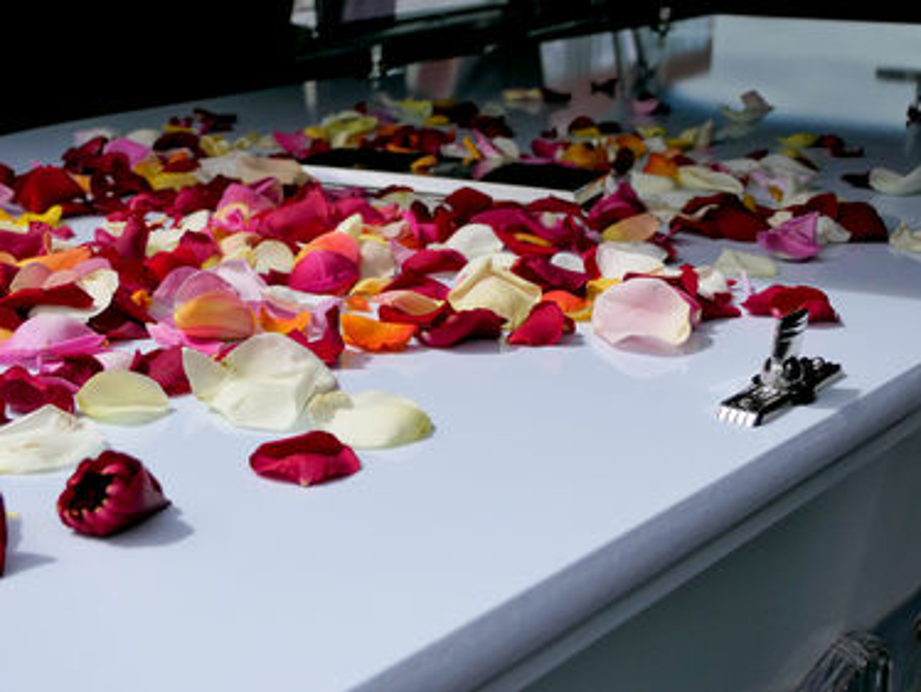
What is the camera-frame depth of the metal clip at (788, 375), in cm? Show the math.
Edges: (718, 408), (808, 322)
Physical size parallel to the image plane ≈ 7.3 cm
Size in pixels = √((808 − 718)² + (408 − 322)²) = 124 px
Focal length ≈ 1350 px
Distance = focal length × physical size ÷ size in pixels = 1350 × 7.3 ÷ 124 = 79.5 cm
